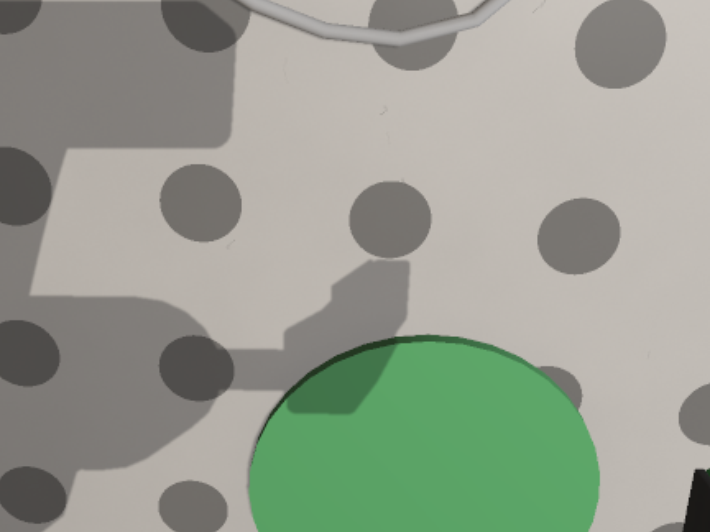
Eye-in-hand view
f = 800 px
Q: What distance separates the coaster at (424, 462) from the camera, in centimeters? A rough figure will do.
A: 23 centimeters
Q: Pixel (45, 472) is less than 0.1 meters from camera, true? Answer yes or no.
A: no
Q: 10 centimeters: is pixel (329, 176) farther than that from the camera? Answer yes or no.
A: yes
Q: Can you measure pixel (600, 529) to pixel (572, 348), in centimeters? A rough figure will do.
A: 6 centimeters
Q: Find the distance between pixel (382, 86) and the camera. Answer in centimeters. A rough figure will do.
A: 19 centimeters
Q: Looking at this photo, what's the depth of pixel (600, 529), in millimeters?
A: 243 millimeters
